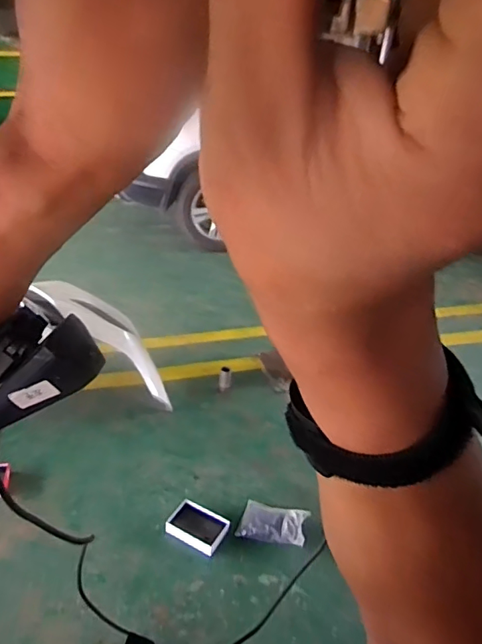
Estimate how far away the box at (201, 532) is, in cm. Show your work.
Endpoints: (172, 512), (222, 540)
Real span ≈ 20.9 cm
Span in pixels = √((222 − 172)² + (540 − 512)²) = 57 px
Focal length ≈ 510 px
Depth = focal length × real span ÷ span in pixels = 510 × 20.9 ÷ 57 = 187.0 cm
